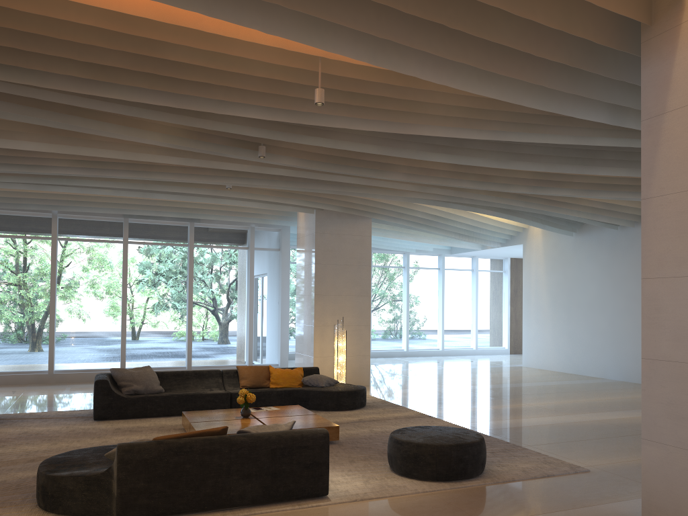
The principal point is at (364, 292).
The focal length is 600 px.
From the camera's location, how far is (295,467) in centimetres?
489

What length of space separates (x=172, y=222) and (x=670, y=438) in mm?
11419

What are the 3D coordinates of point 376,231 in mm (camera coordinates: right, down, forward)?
(308, -1574, 15386)

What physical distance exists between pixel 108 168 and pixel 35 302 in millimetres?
5209

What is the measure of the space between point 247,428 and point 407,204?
27.6ft

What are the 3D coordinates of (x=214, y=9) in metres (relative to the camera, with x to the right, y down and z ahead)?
(-0.98, -1.85, 3.88)

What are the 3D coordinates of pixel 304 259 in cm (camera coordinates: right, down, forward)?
(-129, -69, 1265)

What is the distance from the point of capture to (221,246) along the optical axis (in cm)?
1382

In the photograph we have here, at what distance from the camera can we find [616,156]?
805cm

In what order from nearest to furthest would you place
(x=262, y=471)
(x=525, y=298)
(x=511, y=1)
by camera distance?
(x=511, y=1) < (x=262, y=471) < (x=525, y=298)

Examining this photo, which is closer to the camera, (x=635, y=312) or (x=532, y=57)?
(x=532, y=57)

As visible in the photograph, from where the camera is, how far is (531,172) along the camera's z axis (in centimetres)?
930

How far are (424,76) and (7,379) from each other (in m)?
11.0

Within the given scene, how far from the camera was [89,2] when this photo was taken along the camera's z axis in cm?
456

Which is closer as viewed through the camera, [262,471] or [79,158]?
[262,471]

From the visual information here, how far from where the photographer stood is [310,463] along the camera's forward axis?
4.94m

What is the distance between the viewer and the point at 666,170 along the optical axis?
14.8 feet

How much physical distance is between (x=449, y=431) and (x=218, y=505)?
250 centimetres

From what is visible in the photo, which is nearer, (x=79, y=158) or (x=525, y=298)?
(x=79, y=158)

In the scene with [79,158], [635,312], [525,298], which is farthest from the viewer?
[525,298]

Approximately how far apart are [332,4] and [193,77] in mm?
1871

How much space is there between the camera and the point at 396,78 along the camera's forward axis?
5.90m

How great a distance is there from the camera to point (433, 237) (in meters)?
17.2
